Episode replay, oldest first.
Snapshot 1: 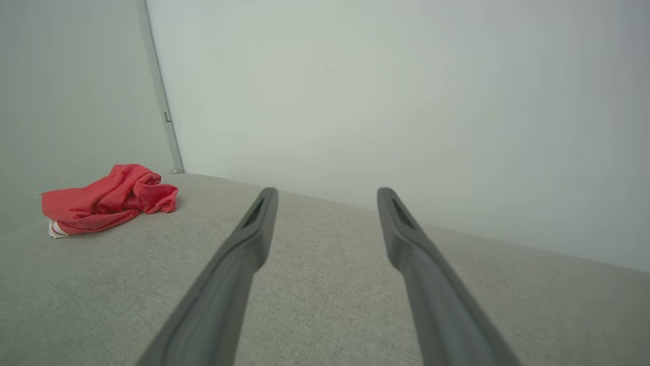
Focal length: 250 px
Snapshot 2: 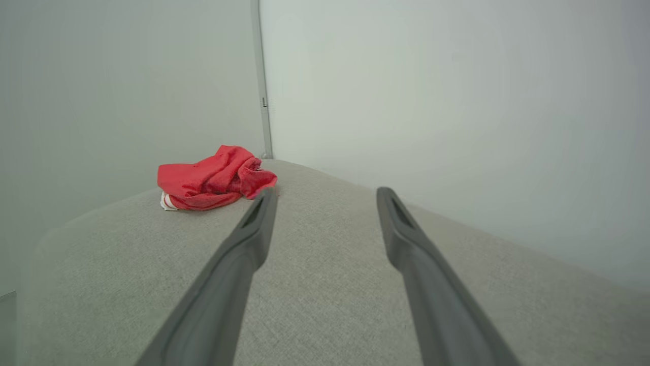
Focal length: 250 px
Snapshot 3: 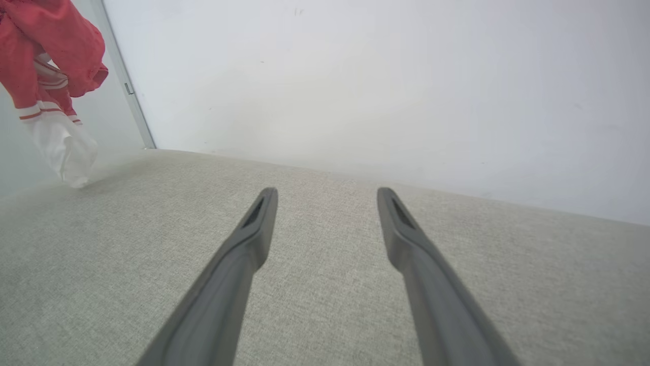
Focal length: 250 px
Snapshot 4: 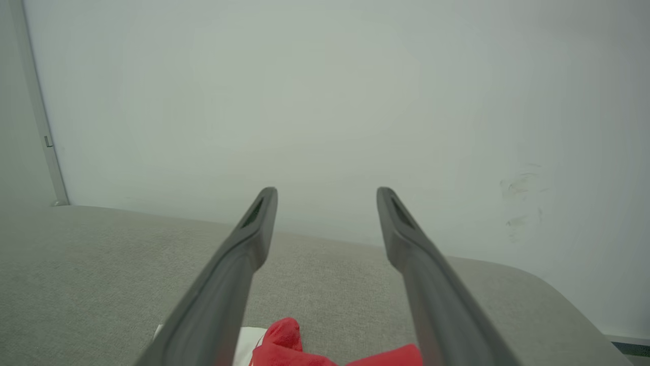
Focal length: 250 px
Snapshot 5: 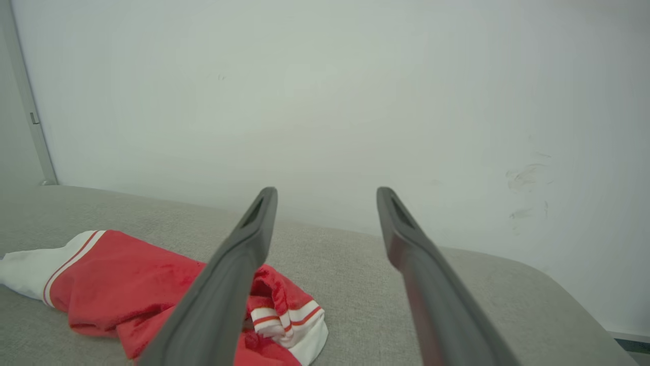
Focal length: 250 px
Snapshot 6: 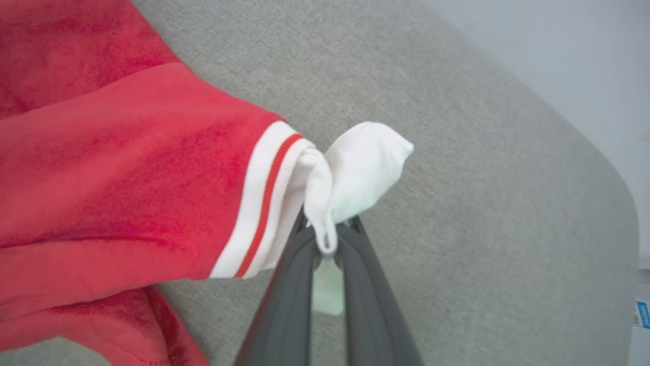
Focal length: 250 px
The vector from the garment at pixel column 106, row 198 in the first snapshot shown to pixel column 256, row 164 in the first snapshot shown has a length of 43.7 centimeters.
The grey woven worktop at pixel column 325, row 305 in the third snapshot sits 18.2 centimeters from the camera.
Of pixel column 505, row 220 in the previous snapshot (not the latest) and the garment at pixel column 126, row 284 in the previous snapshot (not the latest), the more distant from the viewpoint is pixel column 505, row 220 in the previous snapshot (not the latest).
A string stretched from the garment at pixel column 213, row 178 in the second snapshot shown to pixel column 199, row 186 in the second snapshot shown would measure 2.8 centimeters.
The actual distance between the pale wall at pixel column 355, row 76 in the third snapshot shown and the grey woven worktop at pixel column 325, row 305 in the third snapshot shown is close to 43.5 centimeters.
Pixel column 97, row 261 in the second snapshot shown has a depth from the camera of 30.9 centimeters.
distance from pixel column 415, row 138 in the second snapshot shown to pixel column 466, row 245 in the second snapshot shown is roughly 32.2 centimeters
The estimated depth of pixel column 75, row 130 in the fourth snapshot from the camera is 73.9 centimeters.
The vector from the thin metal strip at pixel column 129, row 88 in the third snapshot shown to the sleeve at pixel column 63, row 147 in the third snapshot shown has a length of 62.1 centimeters.
